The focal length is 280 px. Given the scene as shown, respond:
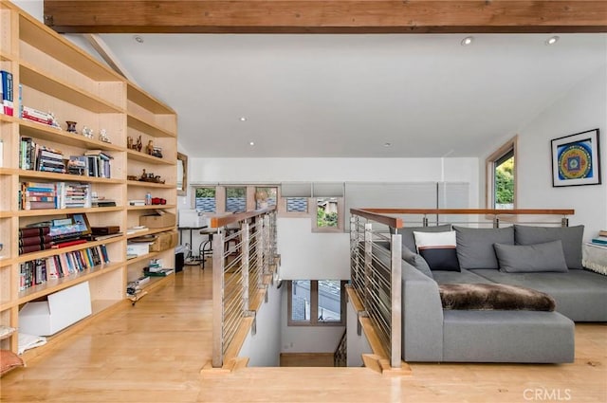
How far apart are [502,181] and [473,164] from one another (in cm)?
64

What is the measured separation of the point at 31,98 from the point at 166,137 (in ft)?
5.33

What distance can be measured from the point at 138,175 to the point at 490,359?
4.01m

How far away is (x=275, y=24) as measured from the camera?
239cm

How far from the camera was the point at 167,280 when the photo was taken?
3.58 m

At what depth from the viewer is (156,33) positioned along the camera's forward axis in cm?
254

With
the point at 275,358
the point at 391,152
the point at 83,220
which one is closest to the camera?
the point at 83,220

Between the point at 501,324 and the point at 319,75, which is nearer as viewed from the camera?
the point at 501,324

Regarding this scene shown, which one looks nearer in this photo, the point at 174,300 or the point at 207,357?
the point at 207,357

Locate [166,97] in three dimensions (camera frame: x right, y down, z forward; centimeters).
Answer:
(-178, -135, 362)

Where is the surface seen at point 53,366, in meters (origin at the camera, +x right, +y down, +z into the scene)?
(-1.58, 1.04, 1.77)

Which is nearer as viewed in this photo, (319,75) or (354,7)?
(354,7)

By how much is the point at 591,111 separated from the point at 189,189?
6.10 m

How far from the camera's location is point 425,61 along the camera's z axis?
3.07m

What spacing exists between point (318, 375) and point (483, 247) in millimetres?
2468

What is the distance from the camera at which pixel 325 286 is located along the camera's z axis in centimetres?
625

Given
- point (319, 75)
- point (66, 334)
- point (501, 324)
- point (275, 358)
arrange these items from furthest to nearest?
point (275, 358), point (319, 75), point (66, 334), point (501, 324)

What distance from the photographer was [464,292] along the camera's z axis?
1897 millimetres

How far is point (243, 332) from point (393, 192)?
4221 millimetres

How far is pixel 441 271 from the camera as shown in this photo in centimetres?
294

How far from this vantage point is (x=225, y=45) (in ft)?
9.47

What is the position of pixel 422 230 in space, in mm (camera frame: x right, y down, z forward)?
(1375, 340, 3229)

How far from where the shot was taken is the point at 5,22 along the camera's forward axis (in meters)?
1.81
